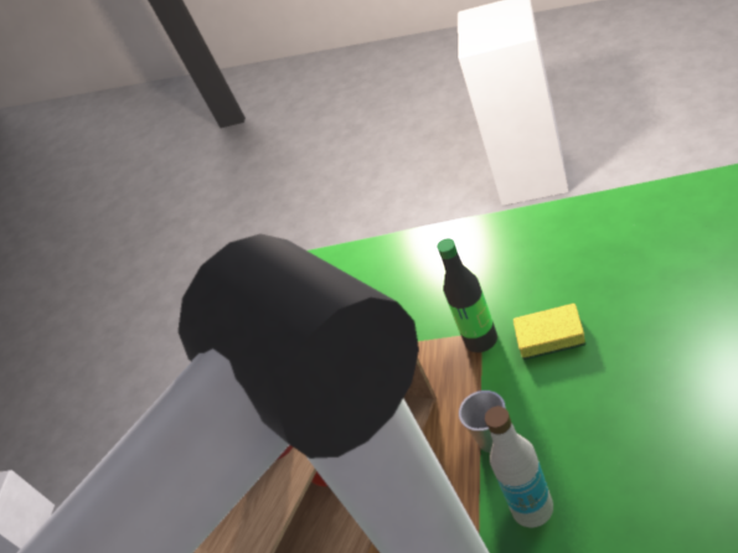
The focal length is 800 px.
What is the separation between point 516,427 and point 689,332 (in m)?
0.312

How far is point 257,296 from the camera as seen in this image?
0.405 metres

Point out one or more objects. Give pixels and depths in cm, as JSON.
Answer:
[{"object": "cup", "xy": [475, 415], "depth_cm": 120.9}, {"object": "bottle", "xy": [465, 300], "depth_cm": 125.5}, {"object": "sponge", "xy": [548, 331], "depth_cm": 128.4}]

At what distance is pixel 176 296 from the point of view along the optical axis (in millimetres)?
2884

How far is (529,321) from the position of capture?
1.313 metres

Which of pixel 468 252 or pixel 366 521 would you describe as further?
pixel 468 252

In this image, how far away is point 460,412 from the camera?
3.855ft

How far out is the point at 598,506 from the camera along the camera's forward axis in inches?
42.70

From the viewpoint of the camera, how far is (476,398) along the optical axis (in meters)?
1.194

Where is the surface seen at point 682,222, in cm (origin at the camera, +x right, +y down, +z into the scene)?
(56.1, -9.6, 139.1)

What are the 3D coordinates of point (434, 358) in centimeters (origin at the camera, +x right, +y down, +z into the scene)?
(11.3, 14.2, 136.7)

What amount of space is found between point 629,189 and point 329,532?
0.838 m

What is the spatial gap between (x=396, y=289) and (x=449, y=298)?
0.269m

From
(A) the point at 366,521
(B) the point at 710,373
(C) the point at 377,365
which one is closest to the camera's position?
(C) the point at 377,365

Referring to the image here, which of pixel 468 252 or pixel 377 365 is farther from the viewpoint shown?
pixel 468 252

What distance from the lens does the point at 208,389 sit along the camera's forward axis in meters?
0.407

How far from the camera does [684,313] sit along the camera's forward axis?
49.48 inches

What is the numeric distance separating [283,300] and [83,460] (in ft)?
7.540
